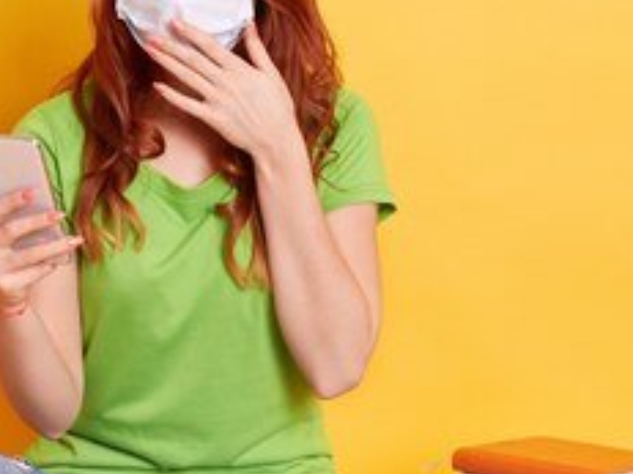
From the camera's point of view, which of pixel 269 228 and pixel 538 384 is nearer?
pixel 269 228

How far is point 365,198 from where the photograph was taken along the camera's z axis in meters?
2.33

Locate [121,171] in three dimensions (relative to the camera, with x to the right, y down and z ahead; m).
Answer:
(-0.20, -0.07, 2.29)

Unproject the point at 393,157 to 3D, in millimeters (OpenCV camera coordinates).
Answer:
(87, -91, 2578)

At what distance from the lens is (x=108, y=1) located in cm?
231

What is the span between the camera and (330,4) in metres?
2.56

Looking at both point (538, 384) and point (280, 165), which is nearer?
point (280, 165)

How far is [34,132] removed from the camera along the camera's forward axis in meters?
2.33

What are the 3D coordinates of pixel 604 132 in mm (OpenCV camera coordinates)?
(329, -119, 2601)

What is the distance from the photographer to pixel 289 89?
2320 millimetres

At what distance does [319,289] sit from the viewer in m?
2.22

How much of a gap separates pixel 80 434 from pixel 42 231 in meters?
0.28

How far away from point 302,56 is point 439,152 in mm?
322

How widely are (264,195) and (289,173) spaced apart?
0.04 m

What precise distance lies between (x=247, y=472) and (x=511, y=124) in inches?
21.9

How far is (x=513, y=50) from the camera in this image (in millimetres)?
2581

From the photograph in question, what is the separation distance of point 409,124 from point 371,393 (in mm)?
316

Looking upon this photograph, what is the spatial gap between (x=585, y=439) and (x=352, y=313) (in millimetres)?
510

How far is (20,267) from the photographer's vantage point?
6.90ft

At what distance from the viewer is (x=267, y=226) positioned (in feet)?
7.28
